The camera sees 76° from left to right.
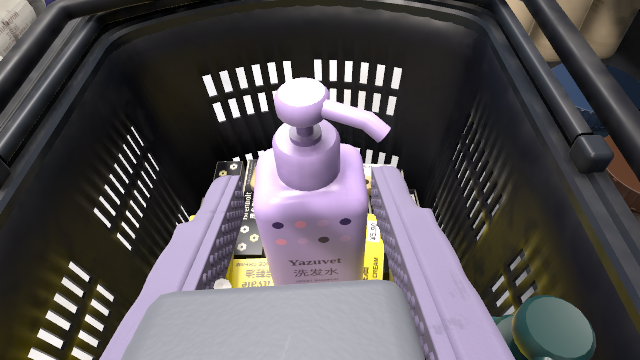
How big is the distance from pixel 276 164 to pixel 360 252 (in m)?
0.077

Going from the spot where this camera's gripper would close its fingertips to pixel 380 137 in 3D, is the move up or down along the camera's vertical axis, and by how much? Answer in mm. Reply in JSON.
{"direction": "up", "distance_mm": 22}

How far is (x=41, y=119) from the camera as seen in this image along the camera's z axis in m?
0.302

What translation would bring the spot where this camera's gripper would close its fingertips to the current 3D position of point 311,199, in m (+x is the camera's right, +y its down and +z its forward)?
(0.001, 0.006, 0.037)

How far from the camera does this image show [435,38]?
1.352 ft

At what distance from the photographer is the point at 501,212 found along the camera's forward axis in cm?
32.8

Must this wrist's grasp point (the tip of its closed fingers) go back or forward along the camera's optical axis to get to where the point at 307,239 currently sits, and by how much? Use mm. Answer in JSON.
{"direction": "forward", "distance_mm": 56}

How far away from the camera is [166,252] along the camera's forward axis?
11.5 cm

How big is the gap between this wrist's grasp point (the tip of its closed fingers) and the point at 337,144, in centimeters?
3.9

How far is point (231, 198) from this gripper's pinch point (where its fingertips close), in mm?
35

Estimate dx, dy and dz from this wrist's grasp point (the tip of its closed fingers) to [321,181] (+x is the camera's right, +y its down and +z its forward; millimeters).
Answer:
(6, -3, 35)

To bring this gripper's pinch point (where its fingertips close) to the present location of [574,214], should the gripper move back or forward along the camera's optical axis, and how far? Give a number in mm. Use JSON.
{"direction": "forward", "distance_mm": 72}

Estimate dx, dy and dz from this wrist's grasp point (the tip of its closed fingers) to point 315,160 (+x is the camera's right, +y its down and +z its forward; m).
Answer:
(0.003, -0.013, 0.023)

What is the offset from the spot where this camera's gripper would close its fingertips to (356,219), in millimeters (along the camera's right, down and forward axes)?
(24, 17, 45)

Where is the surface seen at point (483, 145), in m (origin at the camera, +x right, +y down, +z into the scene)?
(0.146, -0.031, 0.365)

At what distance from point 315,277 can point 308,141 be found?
10.3cm

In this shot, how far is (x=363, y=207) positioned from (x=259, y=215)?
0.054 m

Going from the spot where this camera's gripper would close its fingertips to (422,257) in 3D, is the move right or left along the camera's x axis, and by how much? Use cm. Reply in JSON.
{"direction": "right", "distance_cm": 3.2}

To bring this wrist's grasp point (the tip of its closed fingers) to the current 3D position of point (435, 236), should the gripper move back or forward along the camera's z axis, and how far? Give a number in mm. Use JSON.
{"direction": "back", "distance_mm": 54}

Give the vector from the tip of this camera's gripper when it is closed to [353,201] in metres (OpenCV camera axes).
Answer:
(0.022, 0.007, 0.039)
